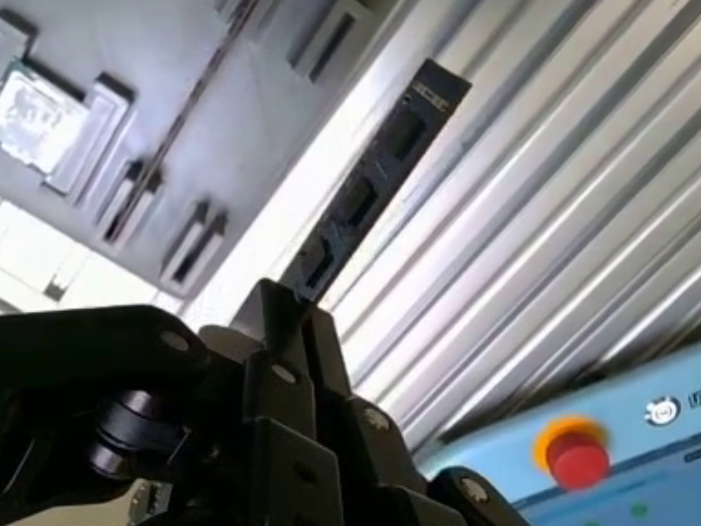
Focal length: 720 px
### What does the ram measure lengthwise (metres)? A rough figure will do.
0.05

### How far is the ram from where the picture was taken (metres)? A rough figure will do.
0.14

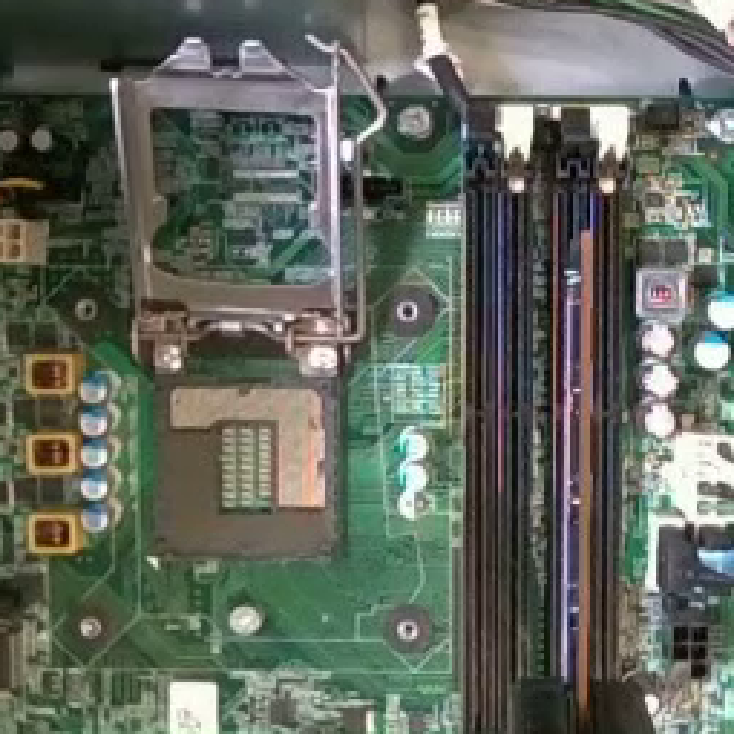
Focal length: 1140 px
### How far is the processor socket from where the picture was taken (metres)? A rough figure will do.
0.27

